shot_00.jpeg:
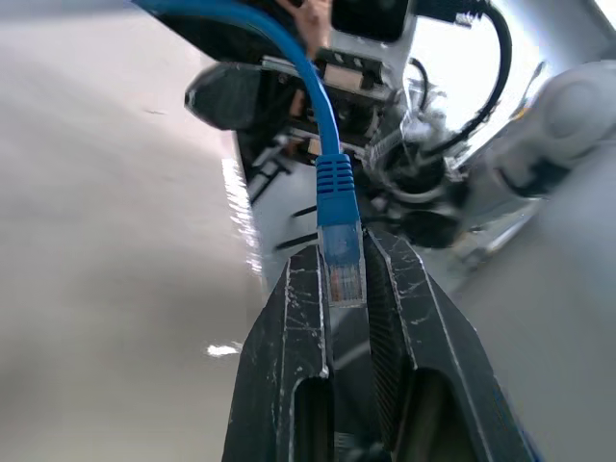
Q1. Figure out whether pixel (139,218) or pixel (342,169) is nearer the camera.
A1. Pixel (342,169) and pixel (139,218) differ in depth, and the closer of them is pixel (342,169).

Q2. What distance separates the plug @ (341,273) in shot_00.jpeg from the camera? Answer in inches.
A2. Seen from the camera, the plug @ (341,273) in shot_00.jpeg lies at a depth of 3.5 in.

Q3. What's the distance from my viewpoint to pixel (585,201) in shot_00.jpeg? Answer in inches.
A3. Looking through the camera, pixel (585,201) in shot_00.jpeg is about 9.2 in away.

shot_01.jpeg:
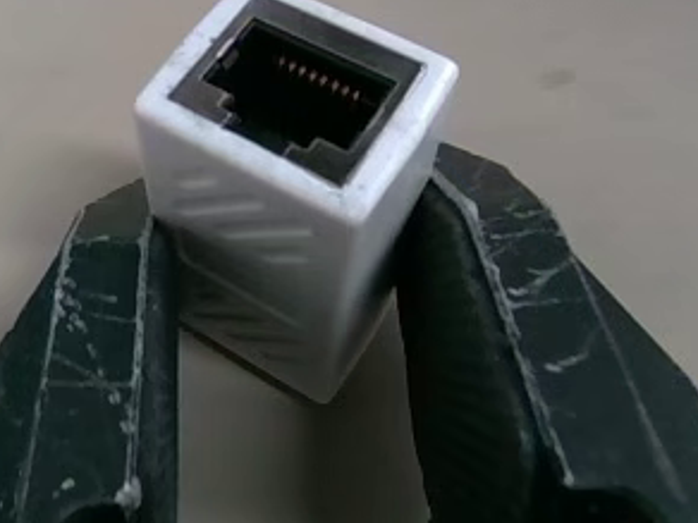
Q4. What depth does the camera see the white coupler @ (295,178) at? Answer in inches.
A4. From the lens, the white coupler @ (295,178) is about 2.8 in away.

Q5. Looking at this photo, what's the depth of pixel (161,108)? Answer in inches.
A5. Measured from the camera, pixel (161,108) is 2.8 in away.

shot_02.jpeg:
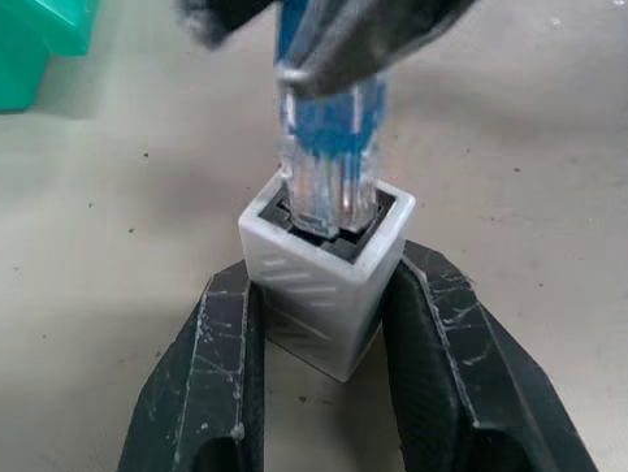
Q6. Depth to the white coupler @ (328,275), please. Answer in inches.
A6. In camera coordinates, the white coupler @ (328,275) has a depth of 2.7 in.

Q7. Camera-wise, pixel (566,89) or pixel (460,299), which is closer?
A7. Out of pixel (566,89) and pixel (460,299), closest to the camera is pixel (460,299).

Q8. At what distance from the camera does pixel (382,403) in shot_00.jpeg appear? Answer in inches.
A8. Along the camera's viewing axis, pixel (382,403) in shot_00.jpeg is 2.8 in out.

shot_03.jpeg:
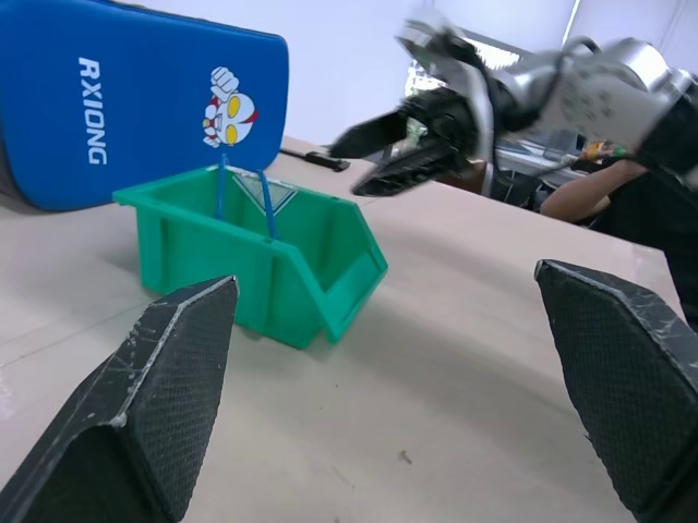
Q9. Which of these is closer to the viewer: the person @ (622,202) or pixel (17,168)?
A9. Between pixel (17,168) and the person @ (622,202), the nearer to the camera turns out to be pixel (17,168).

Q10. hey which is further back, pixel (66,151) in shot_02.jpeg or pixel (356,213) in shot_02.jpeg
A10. When pixel (66,151) in shot_02.jpeg and pixel (356,213) in shot_02.jpeg are compared by camera distance, the farther is pixel (66,151) in shot_02.jpeg.

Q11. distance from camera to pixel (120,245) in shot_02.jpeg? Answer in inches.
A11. The distance between the lens and pixel (120,245) in shot_02.jpeg is 4.1 in.

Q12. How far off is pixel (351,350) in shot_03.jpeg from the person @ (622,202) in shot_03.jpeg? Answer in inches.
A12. The segment joining the person @ (622,202) in shot_03.jpeg and pixel (351,350) in shot_03.jpeg has a length of 34.1 in.

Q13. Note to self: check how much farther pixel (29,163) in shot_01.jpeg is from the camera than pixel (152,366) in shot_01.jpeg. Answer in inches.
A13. Behind pixel (152,366) in shot_01.jpeg, at a greater camera distance, sits pixel (29,163) in shot_01.jpeg, by 1.3 in.

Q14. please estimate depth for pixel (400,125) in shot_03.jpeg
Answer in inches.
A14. Pixel (400,125) in shot_03.jpeg appears at a camera distance of 14.1 in.

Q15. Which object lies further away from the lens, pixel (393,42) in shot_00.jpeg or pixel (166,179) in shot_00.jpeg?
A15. Measured from the camera, the farther of pixel (393,42) in shot_00.jpeg and pixel (166,179) in shot_00.jpeg is pixel (166,179) in shot_00.jpeg.

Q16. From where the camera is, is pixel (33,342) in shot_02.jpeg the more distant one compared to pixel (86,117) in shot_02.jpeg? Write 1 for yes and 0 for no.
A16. 0

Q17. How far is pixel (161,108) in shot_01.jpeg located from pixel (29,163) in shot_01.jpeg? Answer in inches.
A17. The distance separating pixel (161,108) in shot_01.jpeg and pixel (29,163) in shot_01.jpeg is roughly 1.4 in.

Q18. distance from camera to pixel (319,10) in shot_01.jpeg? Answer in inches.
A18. Pixel (319,10) in shot_01.jpeg has a depth from the camera of 3.0 in.

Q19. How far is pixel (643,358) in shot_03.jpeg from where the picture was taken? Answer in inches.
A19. As far as I can tell, pixel (643,358) in shot_03.jpeg is 2.5 in from the camera.

